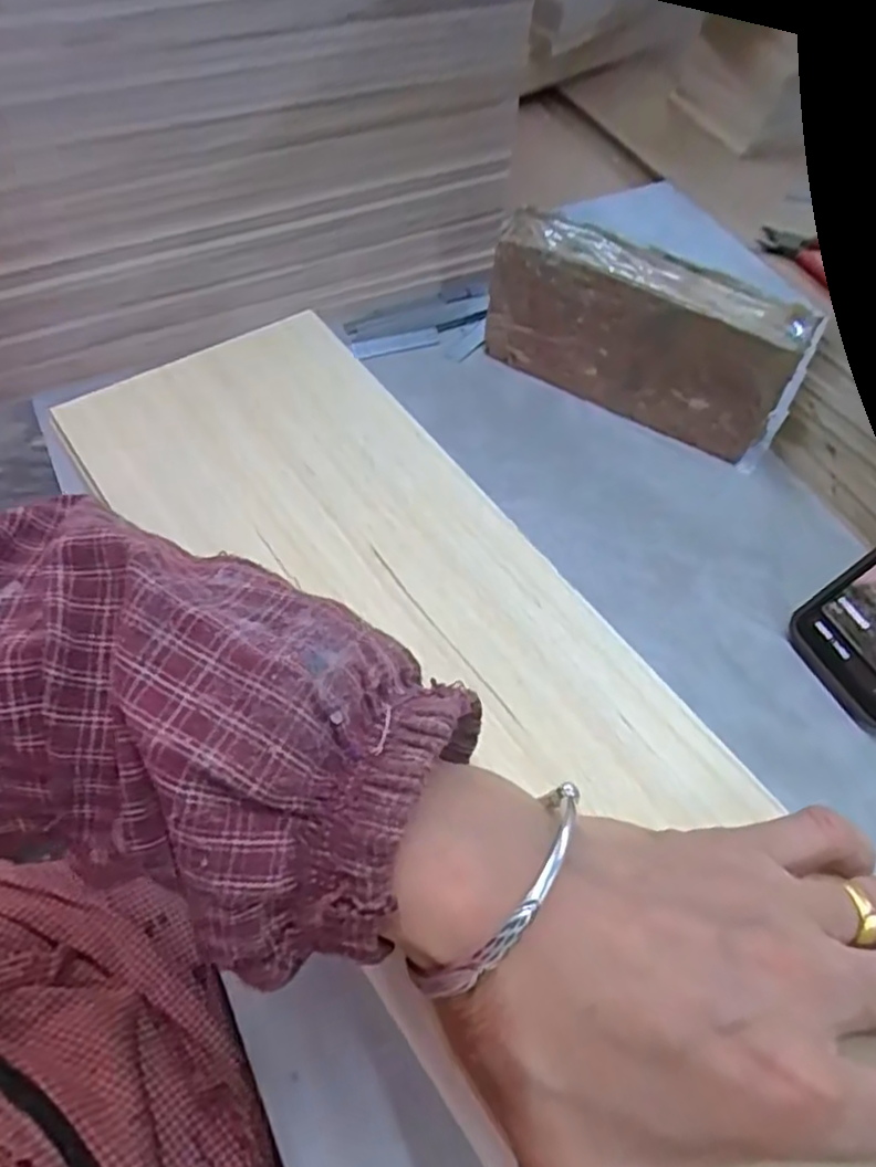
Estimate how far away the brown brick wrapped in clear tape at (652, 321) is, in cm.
52.5
